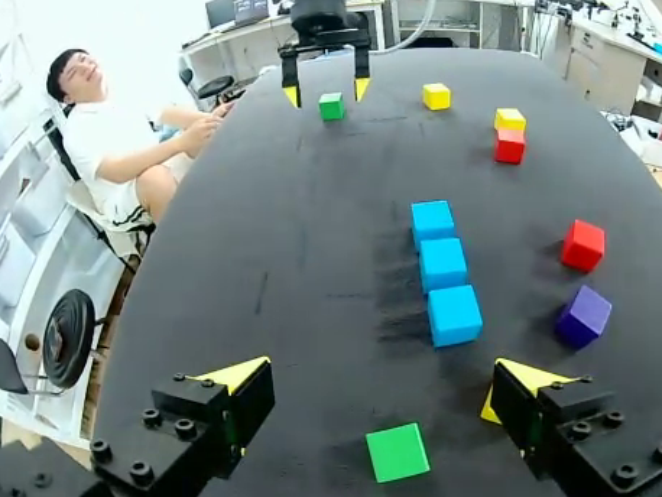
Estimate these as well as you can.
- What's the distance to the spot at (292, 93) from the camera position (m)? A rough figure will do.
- 0.40 metres.
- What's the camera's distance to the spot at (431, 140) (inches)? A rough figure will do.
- 13 inches.
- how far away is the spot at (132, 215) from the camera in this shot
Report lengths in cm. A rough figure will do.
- 98 centimetres.
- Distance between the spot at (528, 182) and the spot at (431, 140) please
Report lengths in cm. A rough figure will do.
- 13 centimetres.
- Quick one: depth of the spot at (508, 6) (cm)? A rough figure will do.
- 168 centimetres.
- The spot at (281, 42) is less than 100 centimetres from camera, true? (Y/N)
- N.
